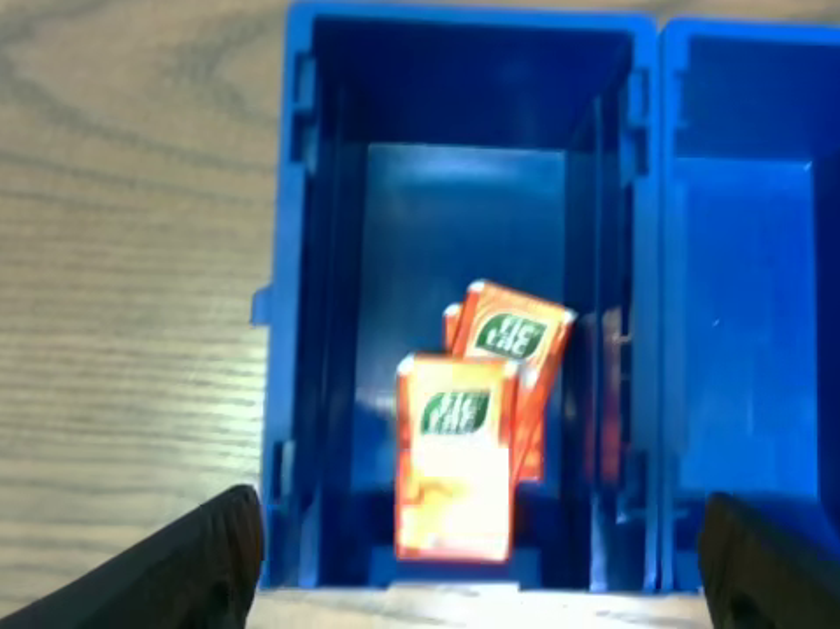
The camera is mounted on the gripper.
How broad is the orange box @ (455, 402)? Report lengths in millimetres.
Roughly 34 millimetres

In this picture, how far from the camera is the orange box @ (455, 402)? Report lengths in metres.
Roughly 0.176 metres

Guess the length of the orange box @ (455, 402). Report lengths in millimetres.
Roughly 63 millimetres

